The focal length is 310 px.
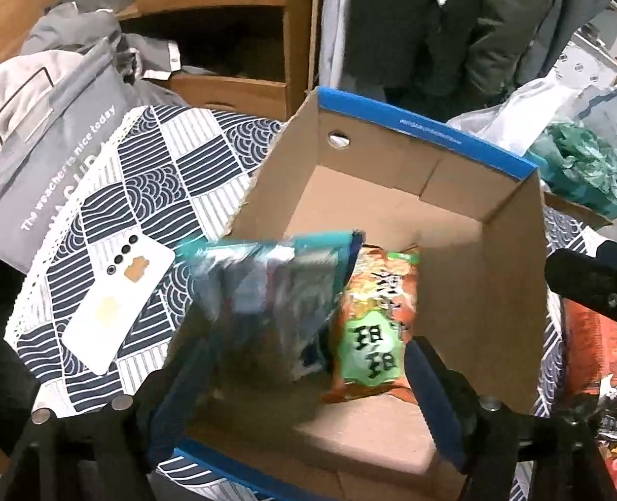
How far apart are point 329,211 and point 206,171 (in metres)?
0.159

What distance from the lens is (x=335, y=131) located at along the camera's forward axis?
29.5 cm

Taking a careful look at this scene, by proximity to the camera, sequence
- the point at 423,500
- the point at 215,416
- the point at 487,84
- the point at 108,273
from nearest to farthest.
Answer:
the point at 423,500 < the point at 215,416 < the point at 108,273 < the point at 487,84

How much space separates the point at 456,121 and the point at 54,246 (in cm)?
63.1

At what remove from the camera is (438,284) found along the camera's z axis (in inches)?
11.41

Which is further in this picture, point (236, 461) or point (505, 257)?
point (505, 257)

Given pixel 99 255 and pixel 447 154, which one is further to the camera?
pixel 99 255

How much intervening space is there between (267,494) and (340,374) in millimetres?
111

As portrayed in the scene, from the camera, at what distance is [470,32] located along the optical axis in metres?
0.358

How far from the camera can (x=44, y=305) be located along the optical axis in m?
0.263

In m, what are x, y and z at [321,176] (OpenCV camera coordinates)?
(0.015, -0.083, 0.344)

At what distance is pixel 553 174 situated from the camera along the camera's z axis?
38.6 cm

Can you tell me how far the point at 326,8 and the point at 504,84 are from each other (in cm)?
34.4

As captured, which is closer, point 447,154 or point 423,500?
point 423,500

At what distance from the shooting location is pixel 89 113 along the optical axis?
0.331 meters

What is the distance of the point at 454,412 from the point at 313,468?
19.0 centimetres

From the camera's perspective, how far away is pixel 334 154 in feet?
1.072

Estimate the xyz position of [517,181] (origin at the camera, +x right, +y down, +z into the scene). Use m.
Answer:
(0.201, -0.067, 0.244)

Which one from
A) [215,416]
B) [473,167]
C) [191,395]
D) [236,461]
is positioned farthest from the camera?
[473,167]

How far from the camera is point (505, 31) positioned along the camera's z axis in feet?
0.990

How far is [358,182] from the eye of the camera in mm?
342

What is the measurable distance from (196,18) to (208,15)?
0.041 metres

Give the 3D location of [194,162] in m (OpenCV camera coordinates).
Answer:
(-0.142, -0.112, 0.362)
